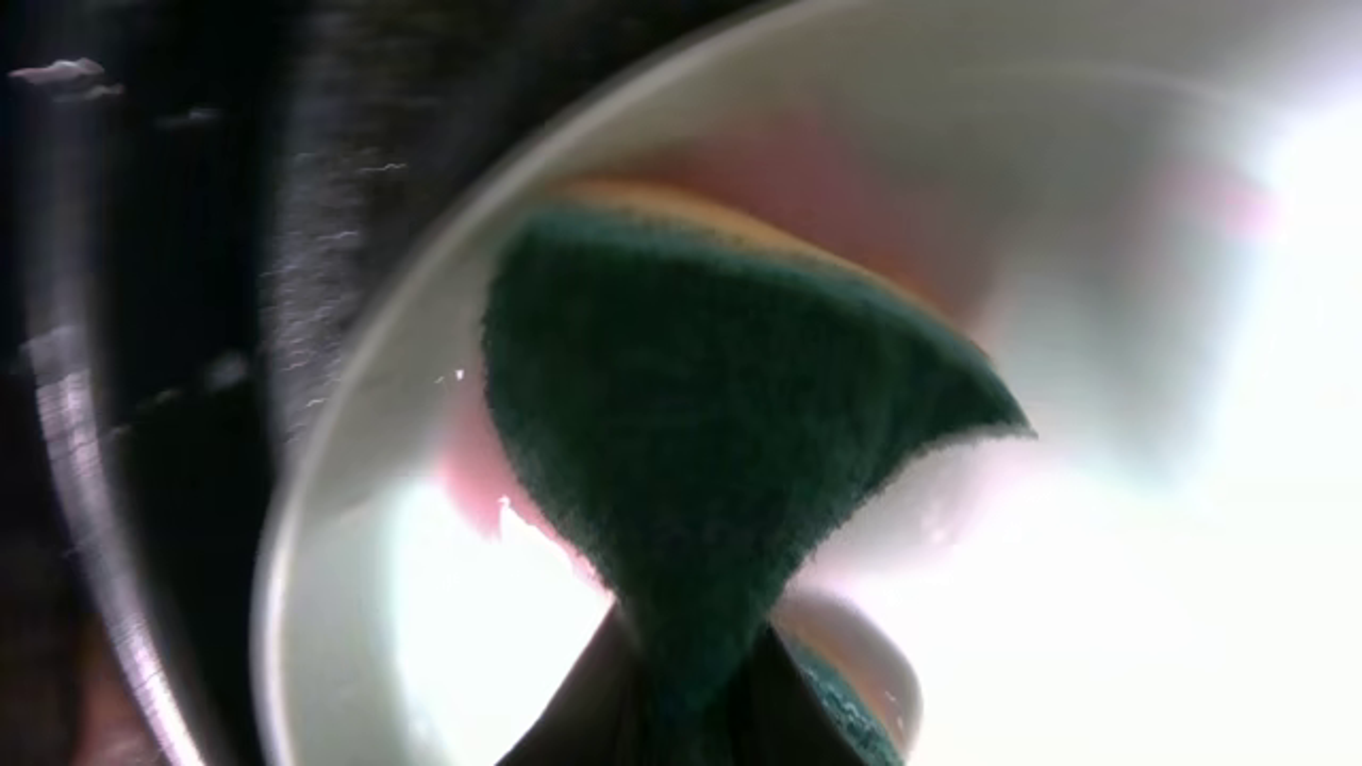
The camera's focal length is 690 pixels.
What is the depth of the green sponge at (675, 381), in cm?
7.8
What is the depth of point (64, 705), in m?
0.11
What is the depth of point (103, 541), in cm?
9.7
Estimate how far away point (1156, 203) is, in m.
0.08
